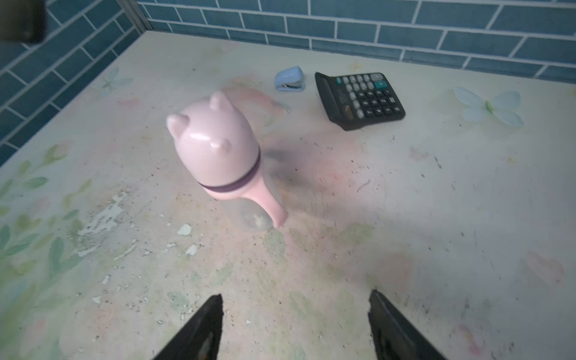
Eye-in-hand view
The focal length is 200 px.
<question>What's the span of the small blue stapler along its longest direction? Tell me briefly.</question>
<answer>I'd say 6.3cm.</answer>
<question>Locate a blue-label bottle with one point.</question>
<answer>I don't see a blue-label bottle.</answer>
